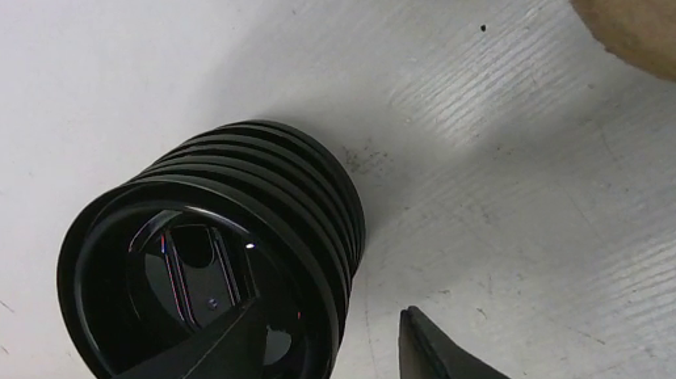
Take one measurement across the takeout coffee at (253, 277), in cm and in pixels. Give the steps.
Actual size ≈ 8.1 cm
Edge pixels: (85, 208), (346, 316)
Size in pixels = √((346 - 85)² + (316 - 208)²) = 282 px
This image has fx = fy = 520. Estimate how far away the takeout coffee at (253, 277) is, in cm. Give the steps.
Distance = focal length · actual size / size in pixels = 520 · 8.1 / 282 = 14.9 cm
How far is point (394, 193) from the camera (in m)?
0.217
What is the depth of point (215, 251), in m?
0.156
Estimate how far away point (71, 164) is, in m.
0.290
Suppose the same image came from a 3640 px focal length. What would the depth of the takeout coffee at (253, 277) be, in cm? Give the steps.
Distance = focal length · actual size / size in pixels = 3640 · 8.1 / 282 = 104.6 cm
